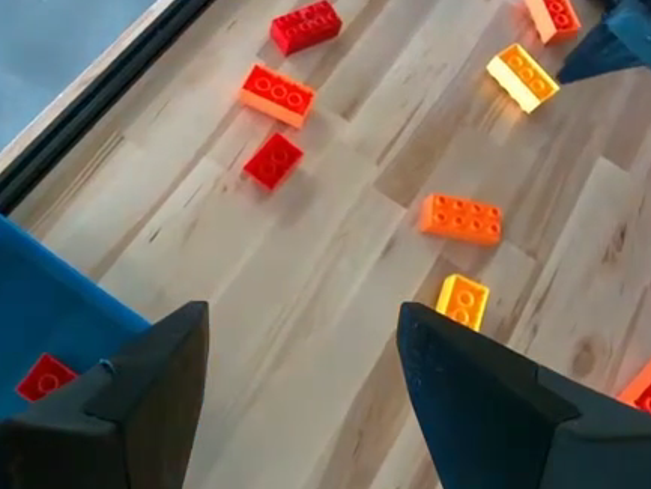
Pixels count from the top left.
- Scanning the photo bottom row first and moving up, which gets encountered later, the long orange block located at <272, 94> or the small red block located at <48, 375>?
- The long orange block.
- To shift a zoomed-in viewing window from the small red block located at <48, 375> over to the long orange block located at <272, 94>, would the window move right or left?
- Right.
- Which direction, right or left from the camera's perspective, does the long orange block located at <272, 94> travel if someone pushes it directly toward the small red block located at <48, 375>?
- Left.
